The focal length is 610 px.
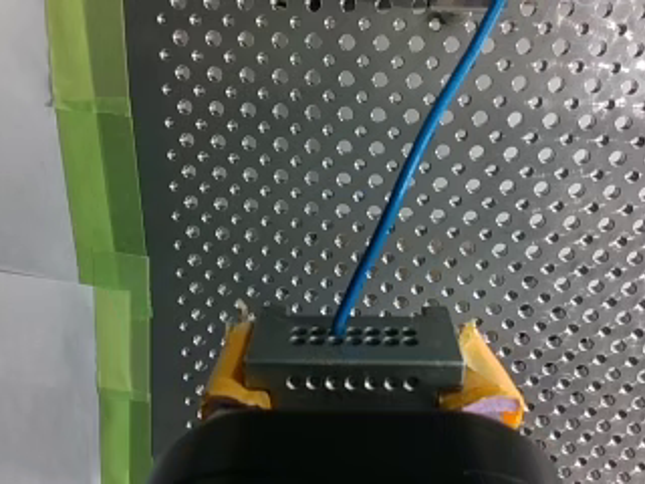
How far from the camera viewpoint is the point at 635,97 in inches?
13.39

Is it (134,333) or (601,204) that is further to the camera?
(134,333)

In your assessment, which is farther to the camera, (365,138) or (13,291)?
(13,291)

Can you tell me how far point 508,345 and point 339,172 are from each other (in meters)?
0.160

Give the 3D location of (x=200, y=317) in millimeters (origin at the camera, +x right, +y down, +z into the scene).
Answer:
(-85, 53, 424)

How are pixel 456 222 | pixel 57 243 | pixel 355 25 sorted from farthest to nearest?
pixel 57 243, pixel 456 222, pixel 355 25

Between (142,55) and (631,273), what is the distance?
0.328 meters

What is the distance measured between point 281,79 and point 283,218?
0.282 feet

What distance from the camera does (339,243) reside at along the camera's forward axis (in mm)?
393

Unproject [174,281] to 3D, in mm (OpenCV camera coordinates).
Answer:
(-101, 27, 419)

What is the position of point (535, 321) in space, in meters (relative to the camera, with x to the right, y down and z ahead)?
(0.138, 0.052, 0.388)

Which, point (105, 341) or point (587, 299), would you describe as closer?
point (587, 299)

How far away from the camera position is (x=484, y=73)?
0.349 meters

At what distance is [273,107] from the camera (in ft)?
1.225

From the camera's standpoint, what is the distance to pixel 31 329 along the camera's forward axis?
452 millimetres

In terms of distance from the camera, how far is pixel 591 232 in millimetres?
366

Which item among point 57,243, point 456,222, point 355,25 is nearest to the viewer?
point 355,25

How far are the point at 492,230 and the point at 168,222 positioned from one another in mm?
211

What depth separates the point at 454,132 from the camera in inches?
14.20

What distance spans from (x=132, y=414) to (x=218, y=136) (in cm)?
22.3

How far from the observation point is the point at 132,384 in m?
0.449

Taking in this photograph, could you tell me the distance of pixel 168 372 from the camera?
0.442 meters

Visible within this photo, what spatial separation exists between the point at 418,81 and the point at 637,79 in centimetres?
12.2
